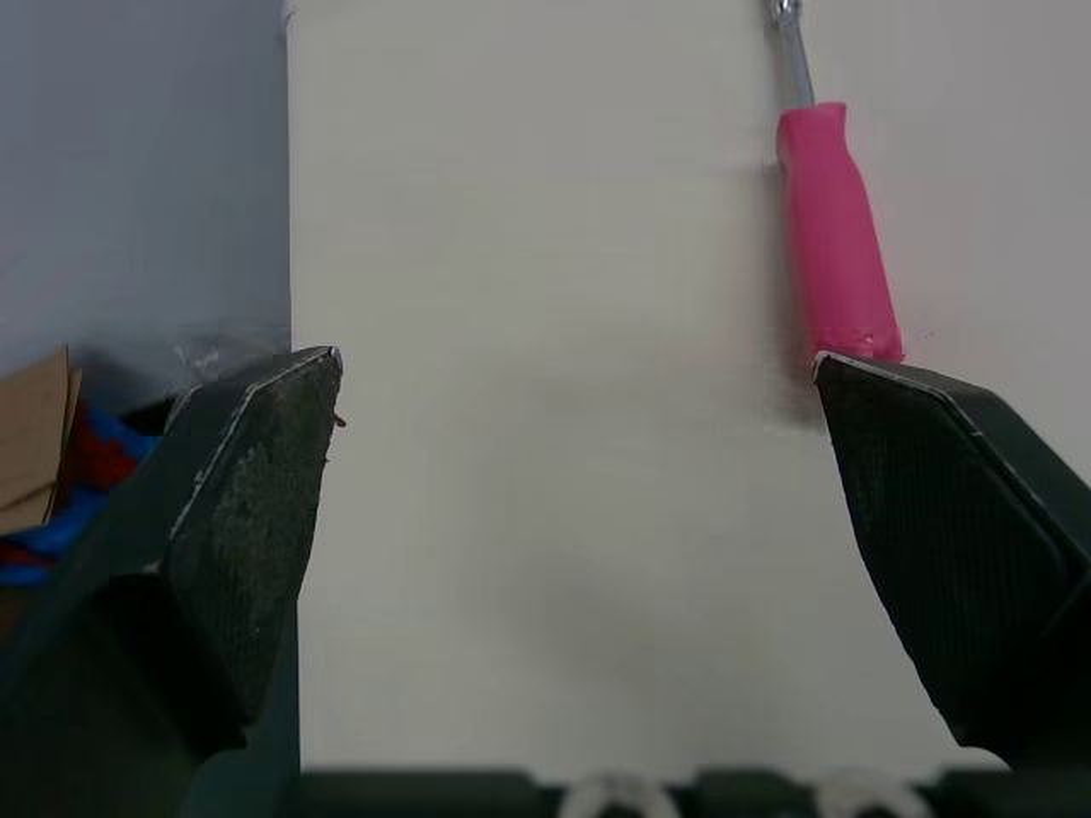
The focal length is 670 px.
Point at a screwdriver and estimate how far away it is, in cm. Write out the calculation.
Position in the image: (842, 288)
Opposite edges: (787, 191), (860, 174)
Size in the image = √((860 - 787)² + (191 - 174)²) = 75 px
Actual size ≈ 1.9 cm
Depth = focal length × actual size / size in the image = 670 × 1.9 / 75 = 17.0 cm
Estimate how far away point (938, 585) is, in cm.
7.0
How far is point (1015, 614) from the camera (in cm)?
6.0
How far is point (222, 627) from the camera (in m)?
0.06
